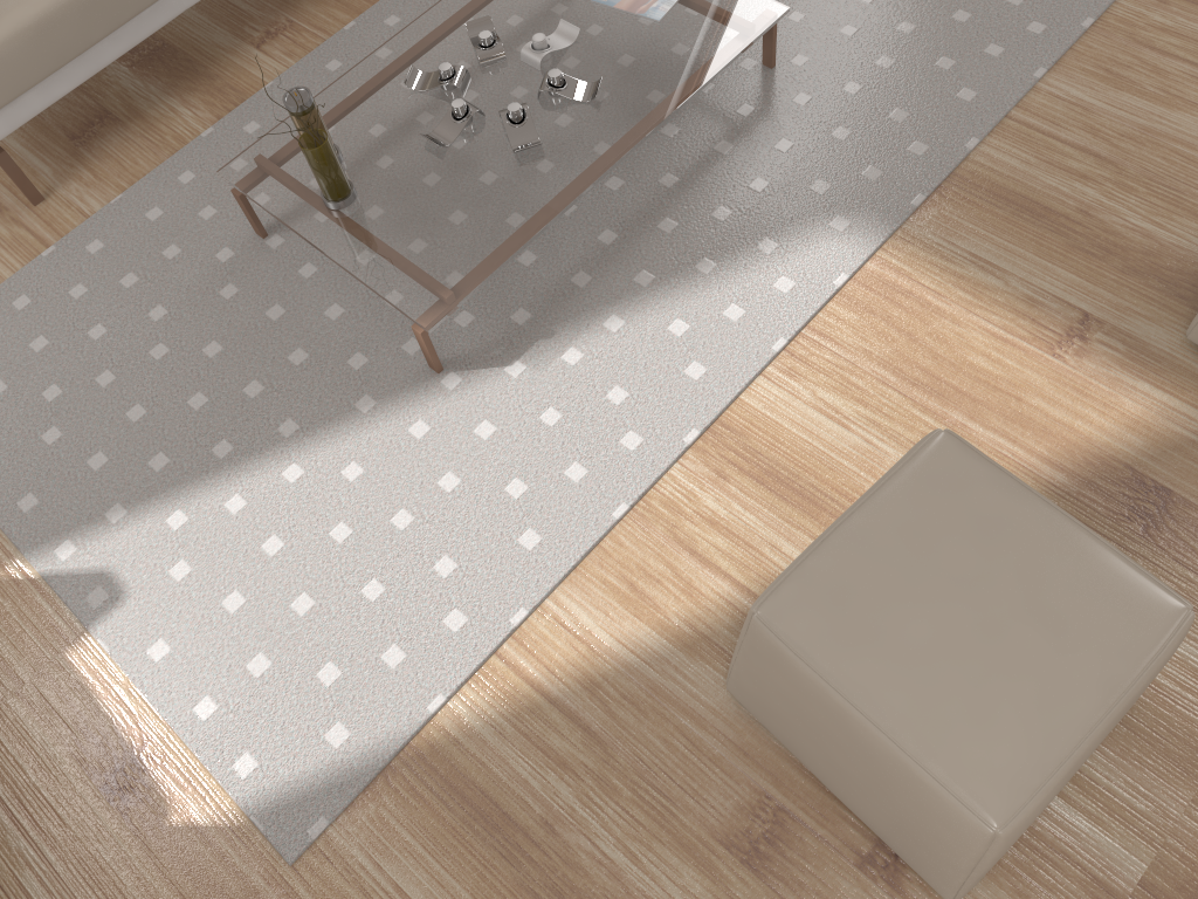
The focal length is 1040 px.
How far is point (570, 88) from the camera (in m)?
2.31
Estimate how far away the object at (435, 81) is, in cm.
240.3
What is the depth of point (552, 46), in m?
2.39
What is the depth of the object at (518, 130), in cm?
228.9
